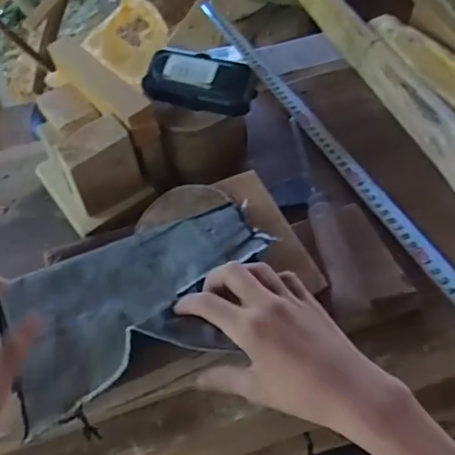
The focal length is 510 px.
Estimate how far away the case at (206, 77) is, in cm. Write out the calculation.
Endpoints: (148, 69), (255, 96)
True size ≈ 10.4 cm
Size in pixels = √((255 - 148)² + (96 - 69)²) = 110 px
Depth = focal length · true size / size in pixels = 510 · 10.4 / 110 = 48.2 cm
